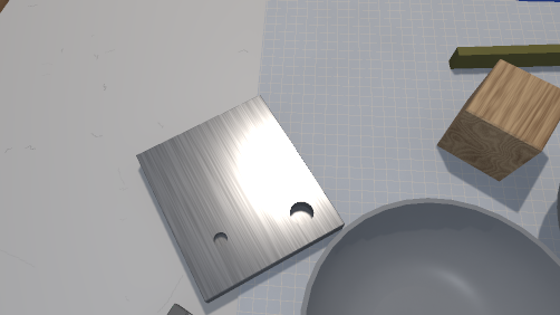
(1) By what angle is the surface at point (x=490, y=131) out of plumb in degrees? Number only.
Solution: 1
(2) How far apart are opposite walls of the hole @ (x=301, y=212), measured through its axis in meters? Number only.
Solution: 0.016
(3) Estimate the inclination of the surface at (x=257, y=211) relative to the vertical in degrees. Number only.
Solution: 90
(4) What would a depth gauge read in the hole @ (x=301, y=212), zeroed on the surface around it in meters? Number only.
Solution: 0.009
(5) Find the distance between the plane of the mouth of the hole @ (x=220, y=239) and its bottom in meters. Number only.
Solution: 0.005
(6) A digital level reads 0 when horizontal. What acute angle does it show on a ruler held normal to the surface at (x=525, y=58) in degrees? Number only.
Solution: 2
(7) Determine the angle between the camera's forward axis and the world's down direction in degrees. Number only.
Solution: 26
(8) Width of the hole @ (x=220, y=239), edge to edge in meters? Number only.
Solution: 0.010
